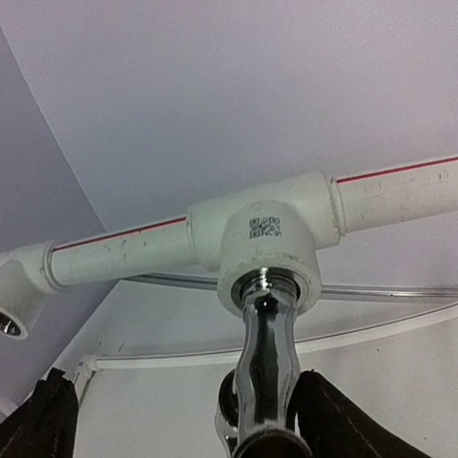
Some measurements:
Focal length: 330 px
Distance from the end of the fingers to the white tee fitting seen at 262,233, please. In cm, please.
6.1 centimetres.
Along the gripper frame's vertical axis, how far is the silver-grey metal faucet seen at 269,353 from where the gripper points (cm)?
Up: 1.8 centimetres.
Where is the silver-grey metal faucet seen at 269,353 left-right relative to the gripper fingers, and how far (cm)?
Right: 2.2 centimetres.
